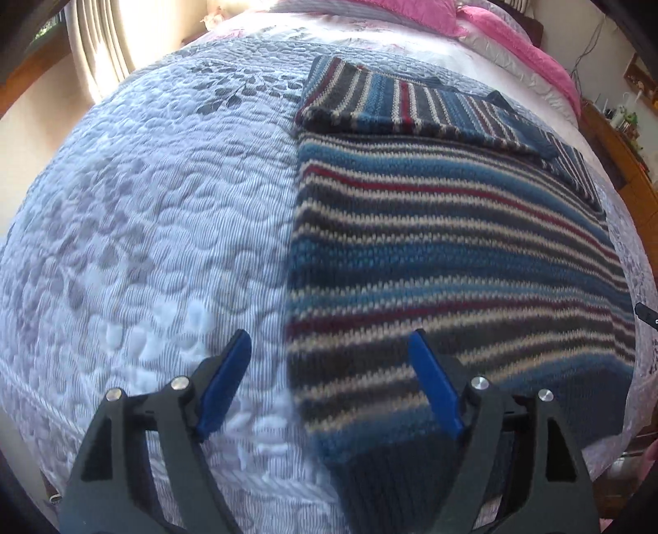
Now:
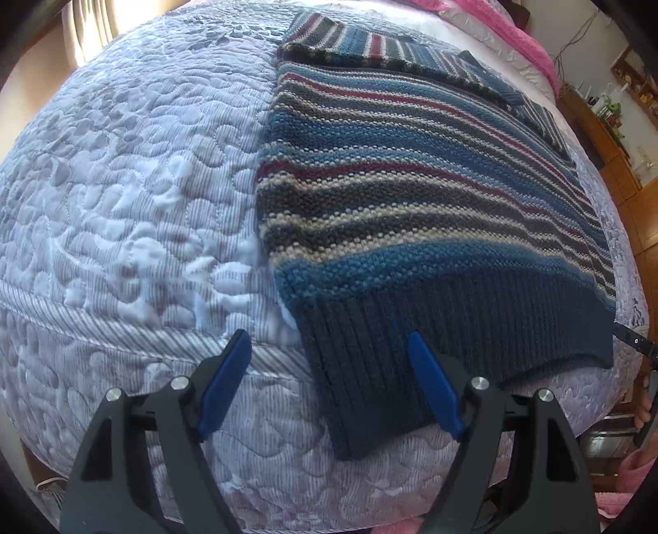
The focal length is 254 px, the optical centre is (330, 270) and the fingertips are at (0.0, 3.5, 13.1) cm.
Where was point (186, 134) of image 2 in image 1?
[201, 267]
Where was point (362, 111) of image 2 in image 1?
[397, 218]
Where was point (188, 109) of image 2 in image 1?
[199, 221]
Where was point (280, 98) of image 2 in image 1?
[304, 213]
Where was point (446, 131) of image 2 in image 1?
[485, 232]
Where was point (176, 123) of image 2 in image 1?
[189, 245]
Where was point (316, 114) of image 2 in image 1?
[346, 231]
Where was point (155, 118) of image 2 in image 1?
[165, 229]
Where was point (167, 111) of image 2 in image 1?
[177, 220]
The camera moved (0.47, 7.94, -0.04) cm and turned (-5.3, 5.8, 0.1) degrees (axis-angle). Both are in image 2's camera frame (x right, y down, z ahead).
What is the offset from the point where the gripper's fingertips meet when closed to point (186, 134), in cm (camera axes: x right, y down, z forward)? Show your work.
Match in image 1: (201, 267)
Lens distortion: too large to triangulate
Estimated depth: about 13.9 cm
Right of the camera: about -10.2 cm
Down from the camera: about -9.6 cm
Offset = (right, down, depth) - fingertips = (-10.2, -9.6, 13.9) - (0.0, 3.5, 13.1) = (-10.2, -13.1, 0.8) cm
Would closing now pinch that exact spot? no
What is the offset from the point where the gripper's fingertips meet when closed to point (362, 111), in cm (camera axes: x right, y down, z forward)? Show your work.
Match in image 1: (397, 218)
Lens distortion: too large to triangulate
Estimated depth: about 18.2 cm
Right of the camera: about 2.8 cm
Down from the camera: about -13.4 cm
Offset = (right, down, depth) - fingertips = (2.8, -13.4, 18.2) - (0.0, 3.5, 13.1) = (2.8, -16.9, 5.1) cm
Would closing now pinch that exact spot? no
